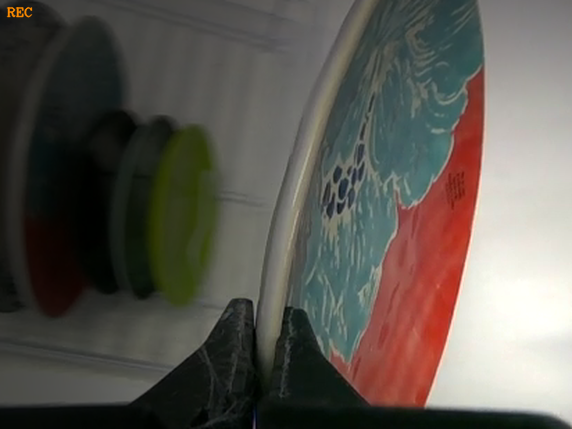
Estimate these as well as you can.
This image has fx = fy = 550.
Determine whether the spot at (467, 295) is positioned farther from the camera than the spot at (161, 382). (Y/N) Y
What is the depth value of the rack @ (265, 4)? About 653 mm from the camera.
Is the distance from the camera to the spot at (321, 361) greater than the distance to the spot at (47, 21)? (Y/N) N
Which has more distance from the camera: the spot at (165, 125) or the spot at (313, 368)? The farther one is the spot at (165, 125).
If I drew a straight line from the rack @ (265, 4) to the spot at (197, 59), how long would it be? Around 116 mm, point to point.
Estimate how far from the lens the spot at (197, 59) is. I'd say 602 mm.
